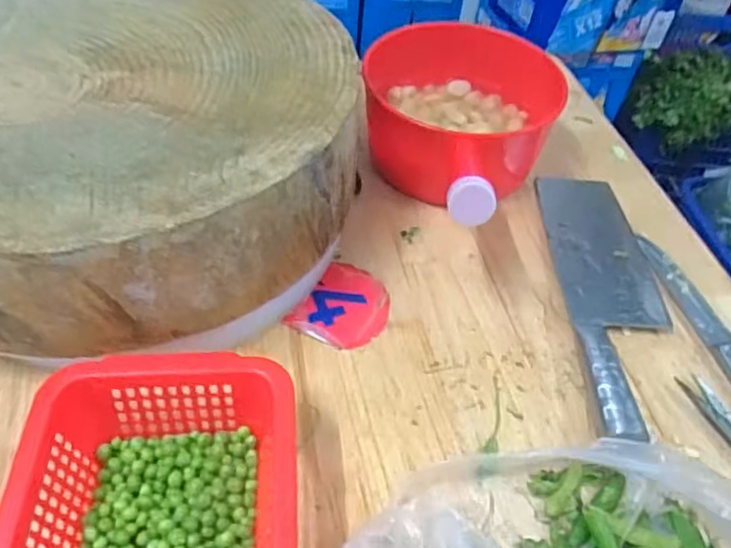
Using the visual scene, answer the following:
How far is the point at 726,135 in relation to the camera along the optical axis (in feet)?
5.04

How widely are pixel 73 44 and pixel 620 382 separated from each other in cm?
53.1

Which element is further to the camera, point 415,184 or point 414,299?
point 415,184

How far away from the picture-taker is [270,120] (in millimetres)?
474

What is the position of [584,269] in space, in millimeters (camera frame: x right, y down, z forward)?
(204, -4, 582)

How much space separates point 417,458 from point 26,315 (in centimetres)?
28.7

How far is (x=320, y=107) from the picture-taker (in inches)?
18.96

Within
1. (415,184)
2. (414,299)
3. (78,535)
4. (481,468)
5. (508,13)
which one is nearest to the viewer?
(78,535)

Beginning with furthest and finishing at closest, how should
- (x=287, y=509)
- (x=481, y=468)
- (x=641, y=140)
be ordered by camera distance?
(x=641, y=140) > (x=481, y=468) > (x=287, y=509)

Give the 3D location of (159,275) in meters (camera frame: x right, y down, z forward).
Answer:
(-0.135, 0.001, 0.411)

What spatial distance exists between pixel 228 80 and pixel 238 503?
33.0 centimetres

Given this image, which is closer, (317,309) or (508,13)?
(317,309)

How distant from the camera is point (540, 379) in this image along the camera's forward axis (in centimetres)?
51.2

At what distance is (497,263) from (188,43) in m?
0.34

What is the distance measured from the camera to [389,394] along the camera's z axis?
1.625 ft

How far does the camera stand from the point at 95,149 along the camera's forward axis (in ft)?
1.46

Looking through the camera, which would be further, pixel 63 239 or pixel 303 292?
pixel 303 292

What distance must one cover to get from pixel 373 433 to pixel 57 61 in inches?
15.63

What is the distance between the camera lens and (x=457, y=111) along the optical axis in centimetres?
69.8

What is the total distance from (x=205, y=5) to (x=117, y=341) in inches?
13.17

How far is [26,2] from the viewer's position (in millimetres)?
566

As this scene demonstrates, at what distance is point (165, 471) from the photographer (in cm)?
42.5

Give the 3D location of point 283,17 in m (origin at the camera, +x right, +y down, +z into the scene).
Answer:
(-0.075, -0.236, 0.575)
